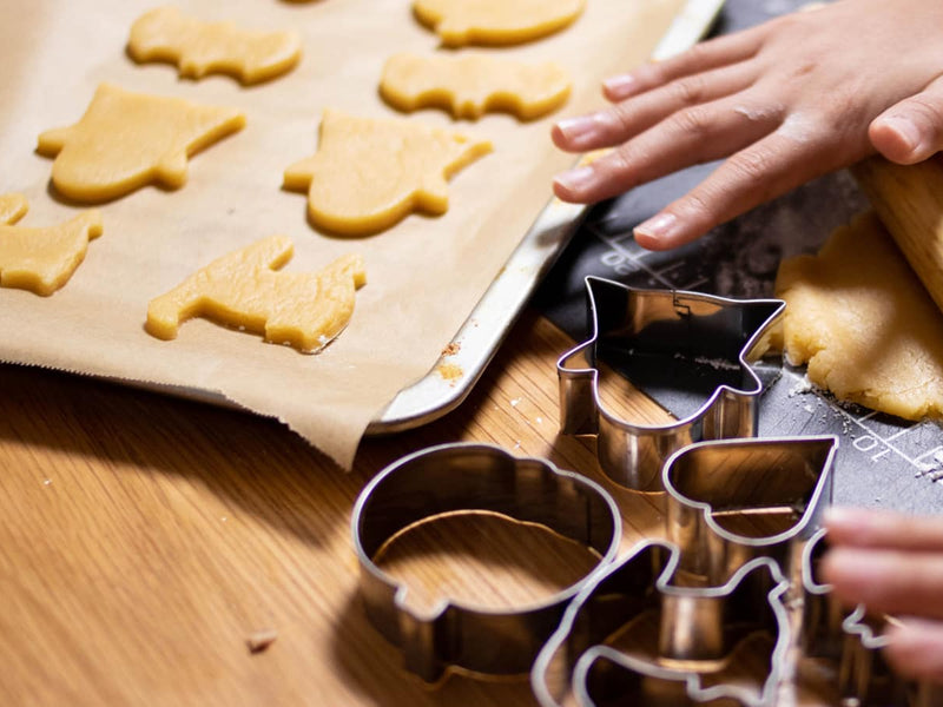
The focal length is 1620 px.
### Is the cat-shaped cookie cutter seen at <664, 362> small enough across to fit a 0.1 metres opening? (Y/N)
Y

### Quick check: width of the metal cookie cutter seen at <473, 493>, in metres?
about 0.068 metres

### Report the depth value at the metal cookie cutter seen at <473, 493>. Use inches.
about 18.0 inches

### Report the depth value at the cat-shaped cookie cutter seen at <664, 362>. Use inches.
about 20.0 inches

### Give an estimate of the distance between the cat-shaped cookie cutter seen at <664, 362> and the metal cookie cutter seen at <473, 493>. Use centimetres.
about 8.3 centimetres

